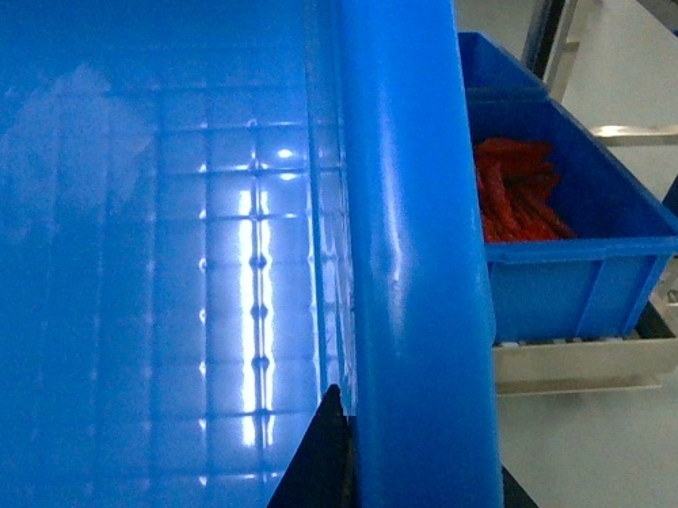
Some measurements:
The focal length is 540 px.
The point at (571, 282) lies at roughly 73.0cm from the camera.
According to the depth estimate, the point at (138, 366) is 21.6cm from the camera.
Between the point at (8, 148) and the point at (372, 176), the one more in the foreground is the point at (372, 176).
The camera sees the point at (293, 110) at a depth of 25.5cm.
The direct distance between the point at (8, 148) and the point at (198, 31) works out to 10.0cm.
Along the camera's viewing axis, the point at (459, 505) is 6.1cm out.
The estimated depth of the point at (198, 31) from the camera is 26.1cm.
